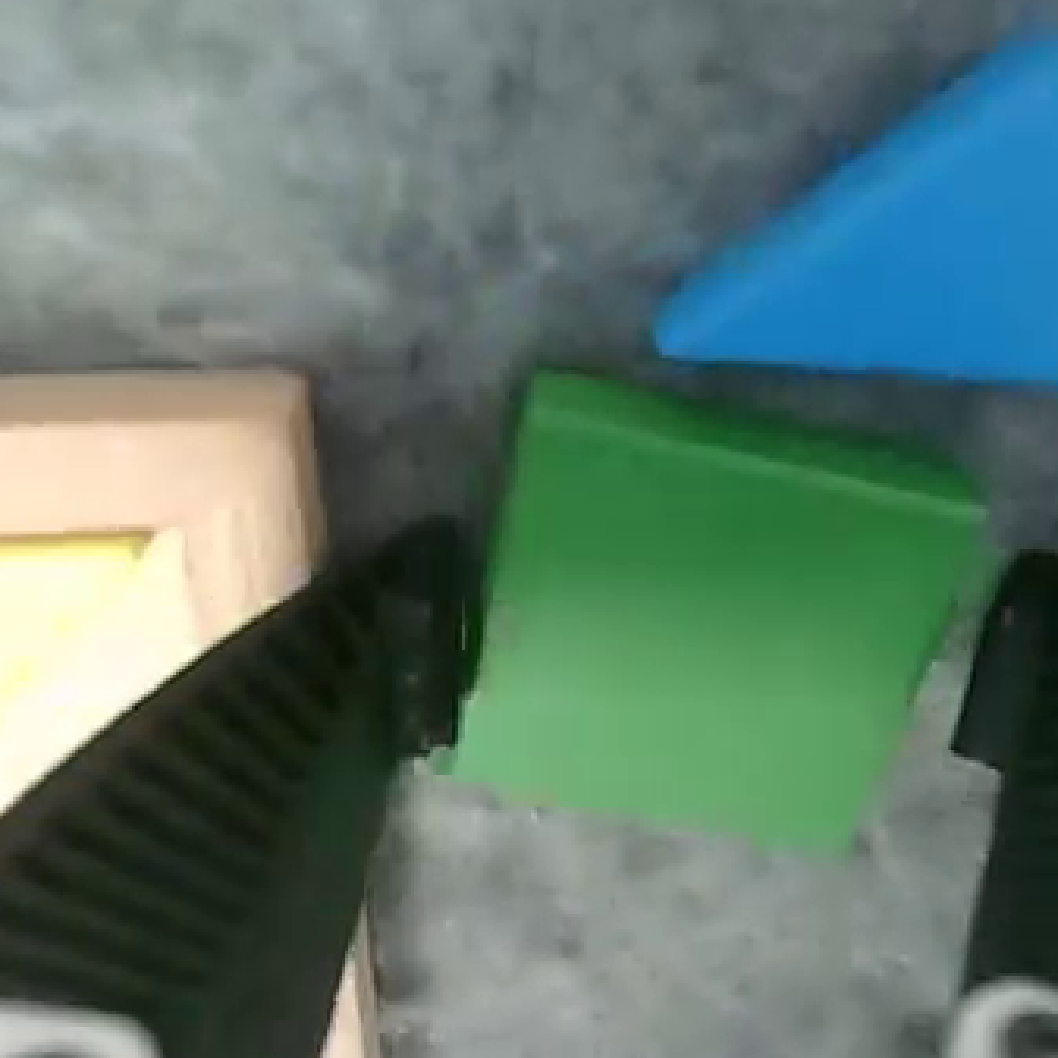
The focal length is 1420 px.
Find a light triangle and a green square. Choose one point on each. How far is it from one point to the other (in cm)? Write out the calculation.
Light triangle: at (987, 240), depth ~ 9.9 cm
Green square: at (720, 648), depth ~ 11.3 cm
Difference across the image ~ 3.5 cm
Depth difference = 11.3 - 9.9 = 1.4 cm
Total distance = sqrt(difference across the image**2 + depth difference**2) = sqrt(3.5**2 + 1.4**2) = 3.8 cm
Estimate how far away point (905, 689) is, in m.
0.111
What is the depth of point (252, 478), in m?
0.109
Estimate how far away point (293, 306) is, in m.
0.111
